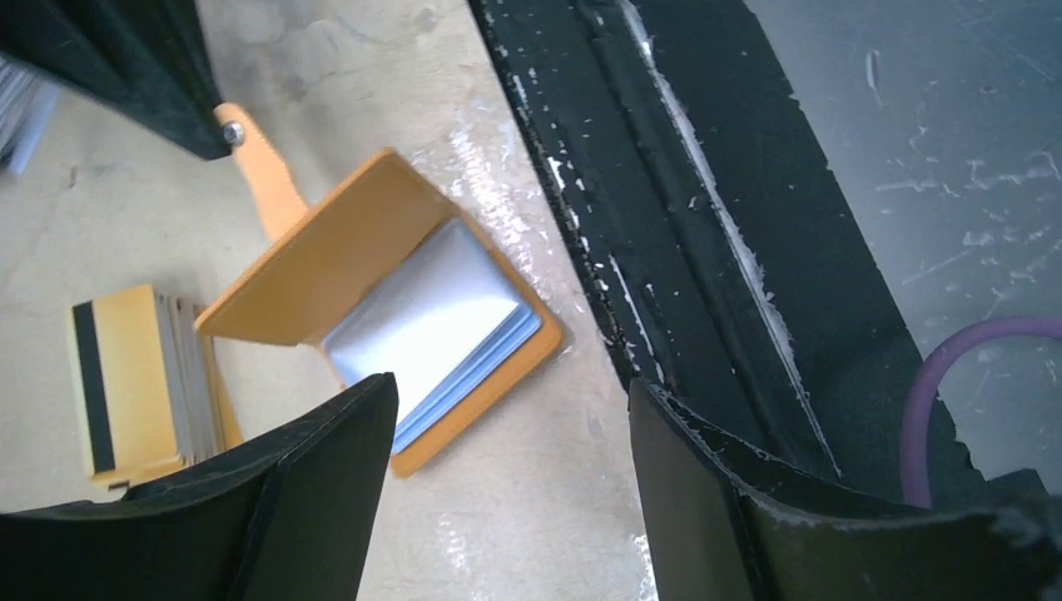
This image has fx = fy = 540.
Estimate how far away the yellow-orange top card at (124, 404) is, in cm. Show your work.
True span ≈ 8.6 cm
Opposite edges: (112, 293), (131, 467)
Span in the image = √((131 − 112)² + (467 − 293)²) = 175 px
Distance from the camera = focal length × true span / span in the image = 540 × 8.6 / 175 = 26.5 cm
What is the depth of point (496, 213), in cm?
26.3
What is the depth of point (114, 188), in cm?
30.8
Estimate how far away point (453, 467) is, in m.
0.257
